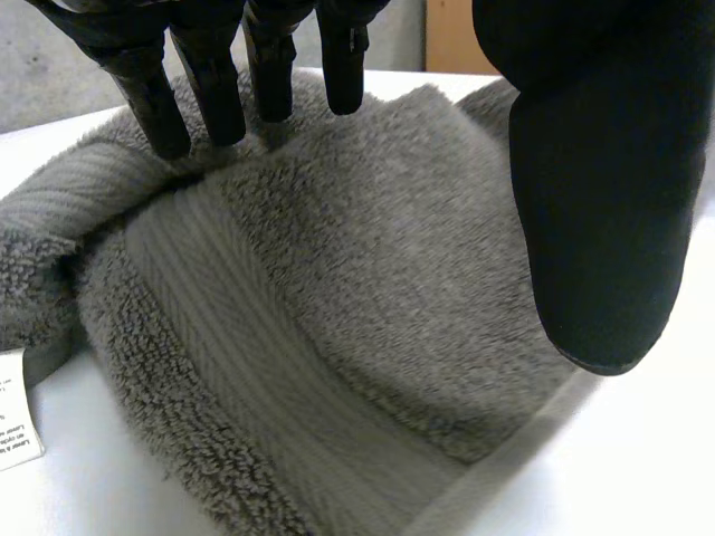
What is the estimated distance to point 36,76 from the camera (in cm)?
57.7

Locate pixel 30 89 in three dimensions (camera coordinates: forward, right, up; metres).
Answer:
(0.576, -0.434, 0.241)

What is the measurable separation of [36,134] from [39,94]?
0.08 metres

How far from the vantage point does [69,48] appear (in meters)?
0.60

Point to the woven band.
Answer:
[223,369]

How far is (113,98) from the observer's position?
0.66 metres

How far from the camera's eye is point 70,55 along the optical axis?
600mm

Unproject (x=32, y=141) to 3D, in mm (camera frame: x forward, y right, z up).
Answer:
(523, -392, 157)

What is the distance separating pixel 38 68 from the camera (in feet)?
1.89

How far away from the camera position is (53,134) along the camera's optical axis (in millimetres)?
547

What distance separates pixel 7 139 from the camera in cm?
53.6

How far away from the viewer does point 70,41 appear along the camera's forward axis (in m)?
0.60
